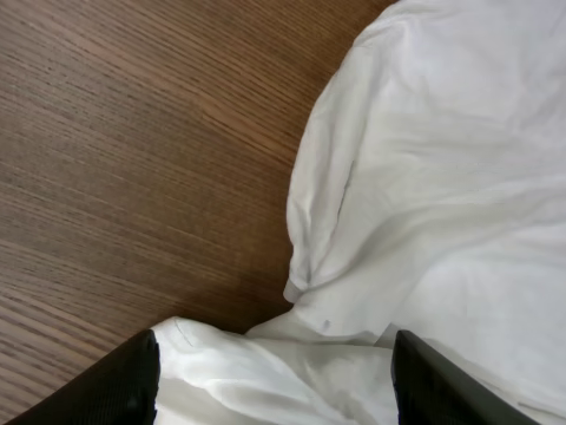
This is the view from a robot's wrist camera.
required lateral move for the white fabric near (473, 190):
right
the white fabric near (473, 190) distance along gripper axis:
0.145 m
